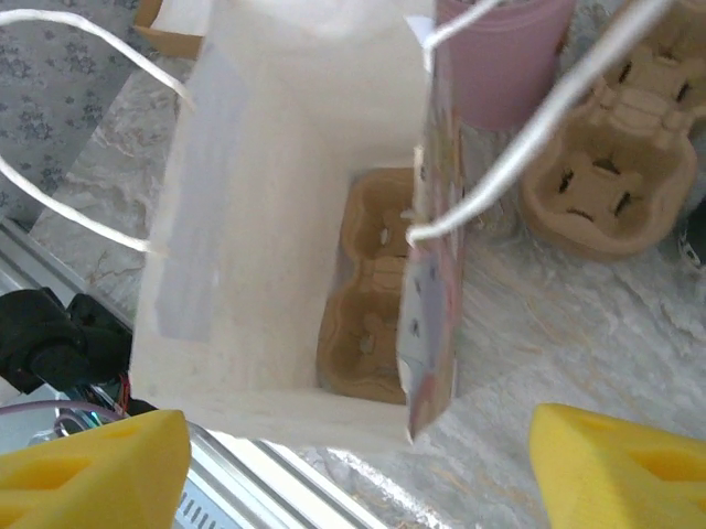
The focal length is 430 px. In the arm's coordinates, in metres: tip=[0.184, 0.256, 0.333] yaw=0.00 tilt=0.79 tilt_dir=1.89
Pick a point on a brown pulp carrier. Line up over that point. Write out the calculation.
Brown pulp carrier: at (375, 287)
Where the gripper would land: (412, 416)
Offset right in the image ≈ -0.065 m
Offset up in the image ≈ 0.099 m
Image right, in the arm's axes = (cos(yaw), sin(yaw)) = (cos(0.00), sin(0.00)) = (1.000, 0.000)
Image up, in the arm's axes = (-sin(yaw), cos(yaw)) = (0.000, 1.000)
Move = offset right × image right + offset up × image up = -0.065 × (1.000, 0.000) + 0.099 × (0.000, 1.000) = (-0.065, 0.099) m
Goal = tip + move = (0.184, 0.256) + (-0.065, 0.099) = (0.119, 0.355) m
Distance to move = √((-0.065)² + 0.099²) = 0.118 m
Lined up before the move (within 0.02 m)? 0.118 ≥ 0.02, so no
